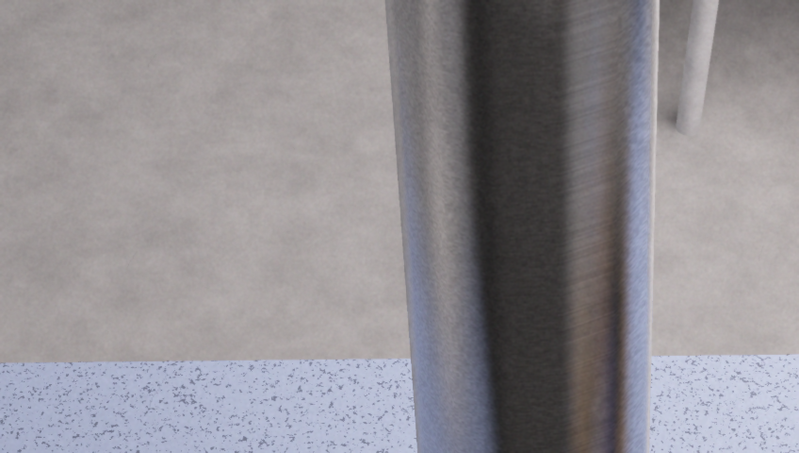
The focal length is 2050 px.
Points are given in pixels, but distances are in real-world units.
The estimated distance from pixel (x=213, y=241) to pixel (x=236, y=89) is 0.26 m.
Taking pixel (x=127, y=390) as the reference, pixel (x=213, y=241) is farther away by 1.13 m.
Measured from the camera, pixel (x=111, y=159) is 2.34 m away.
In camera coordinates, pixel (x=236, y=89) has a depth of 2.44 m.
The z-distance from the camera to pixel (x=151, y=193) is 2.30 m.
The estimated depth of pixel (x=656, y=333) from the camera is 2.16 m.
The z-distance from the camera to pixel (x=785, y=331) is 2.16 m.
The 3D distance between pixel (x=151, y=193) and pixel (x=656, y=333) comes to 0.59 m.
